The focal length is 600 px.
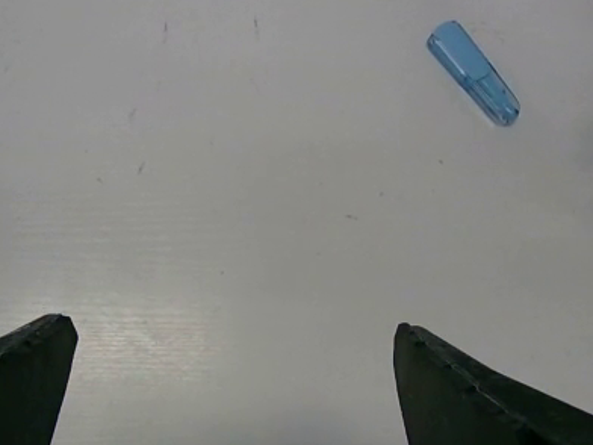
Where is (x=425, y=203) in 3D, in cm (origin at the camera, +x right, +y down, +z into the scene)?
(8.7, -1.2, 41.3)

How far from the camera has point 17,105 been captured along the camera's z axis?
385 mm

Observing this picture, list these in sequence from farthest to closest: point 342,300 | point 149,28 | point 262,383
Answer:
point 149,28 → point 342,300 → point 262,383

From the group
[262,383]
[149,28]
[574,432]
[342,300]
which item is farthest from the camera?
[149,28]

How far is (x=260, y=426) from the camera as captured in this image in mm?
354

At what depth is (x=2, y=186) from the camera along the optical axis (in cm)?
36.9

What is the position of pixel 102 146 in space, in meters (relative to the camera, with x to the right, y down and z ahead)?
(-0.128, -0.050, 0.387)

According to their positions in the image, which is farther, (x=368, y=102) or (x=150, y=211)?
(x=368, y=102)

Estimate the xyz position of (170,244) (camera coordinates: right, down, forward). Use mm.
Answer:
(-81, 14, 376)

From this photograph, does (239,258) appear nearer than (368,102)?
Yes

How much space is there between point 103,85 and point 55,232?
0.348ft

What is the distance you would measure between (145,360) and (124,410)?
0.105ft

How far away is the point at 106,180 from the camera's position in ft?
1.250

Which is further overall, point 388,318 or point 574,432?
point 388,318

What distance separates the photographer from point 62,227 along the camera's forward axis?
0.368m

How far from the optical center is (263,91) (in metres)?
0.417

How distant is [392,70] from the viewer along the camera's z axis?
438mm

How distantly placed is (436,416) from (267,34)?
362mm

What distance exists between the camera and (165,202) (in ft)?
1.259

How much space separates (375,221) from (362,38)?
0.137m

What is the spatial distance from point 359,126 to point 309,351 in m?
0.159

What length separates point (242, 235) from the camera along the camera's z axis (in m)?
0.386

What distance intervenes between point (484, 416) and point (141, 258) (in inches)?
12.10
